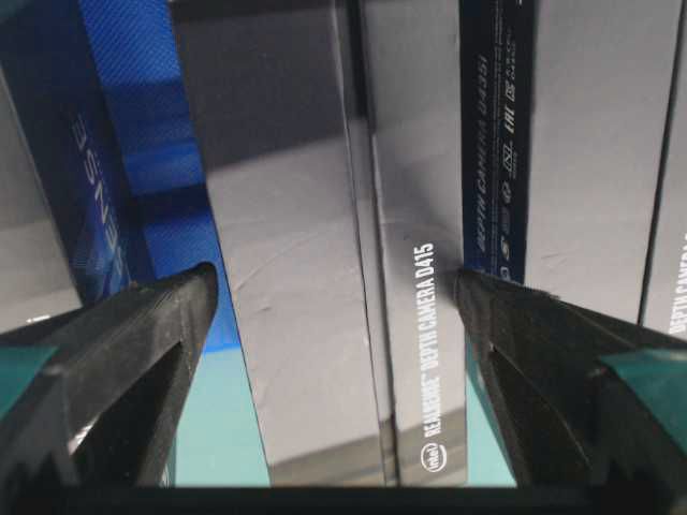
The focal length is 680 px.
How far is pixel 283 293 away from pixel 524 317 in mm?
56

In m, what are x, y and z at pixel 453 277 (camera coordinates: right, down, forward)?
(0.027, 0.006, 0.161)

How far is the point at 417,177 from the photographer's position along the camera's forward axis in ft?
0.480

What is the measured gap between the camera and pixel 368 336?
166mm

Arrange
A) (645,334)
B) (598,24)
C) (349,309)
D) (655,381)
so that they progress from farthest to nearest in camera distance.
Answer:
1. (349,309)
2. (598,24)
3. (645,334)
4. (655,381)

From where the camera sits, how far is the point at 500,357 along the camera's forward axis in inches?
5.63

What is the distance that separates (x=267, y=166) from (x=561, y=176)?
0.065 m

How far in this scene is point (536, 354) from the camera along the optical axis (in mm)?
115

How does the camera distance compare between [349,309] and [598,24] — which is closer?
[598,24]

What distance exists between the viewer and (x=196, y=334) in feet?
0.513

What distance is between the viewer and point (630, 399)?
0.092m

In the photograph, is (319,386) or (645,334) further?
(319,386)

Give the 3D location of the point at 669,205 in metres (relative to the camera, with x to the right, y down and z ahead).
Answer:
(0.076, -0.011, 0.161)

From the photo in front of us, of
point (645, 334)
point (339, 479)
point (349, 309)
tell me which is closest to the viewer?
point (645, 334)

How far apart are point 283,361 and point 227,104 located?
65 millimetres

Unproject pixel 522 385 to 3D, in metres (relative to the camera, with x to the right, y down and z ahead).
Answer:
(0.037, 0.026, 0.139)

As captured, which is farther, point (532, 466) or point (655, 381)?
point (532, 466)

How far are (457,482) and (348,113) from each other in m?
0.113

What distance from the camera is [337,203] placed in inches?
5.78

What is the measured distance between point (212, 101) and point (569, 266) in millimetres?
91

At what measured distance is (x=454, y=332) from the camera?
0.169 metres

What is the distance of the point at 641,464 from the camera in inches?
3.47

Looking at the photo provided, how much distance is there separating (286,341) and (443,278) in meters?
0.040
